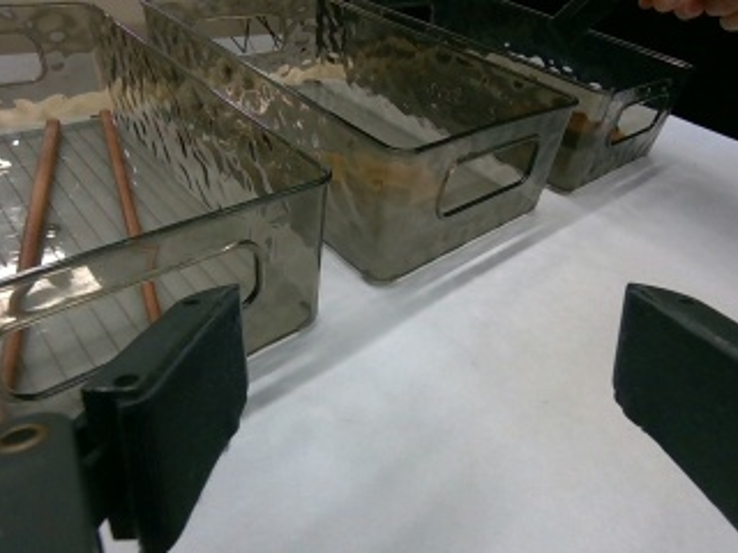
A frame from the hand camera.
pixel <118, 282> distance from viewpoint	5.8 inches
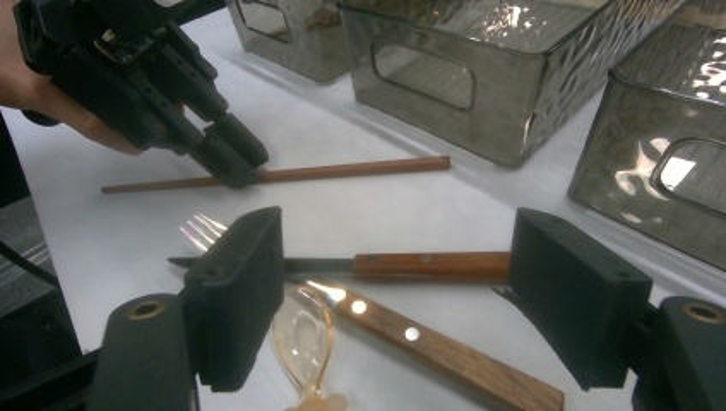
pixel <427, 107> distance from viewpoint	9.9 inches
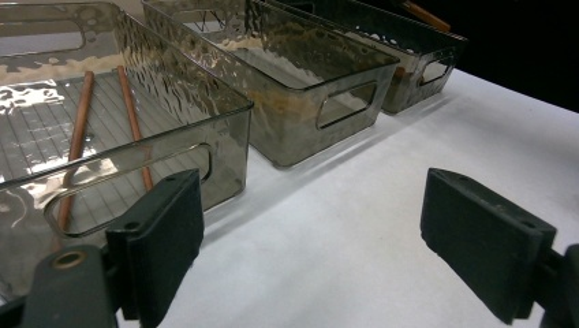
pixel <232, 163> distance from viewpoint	7.9 inches
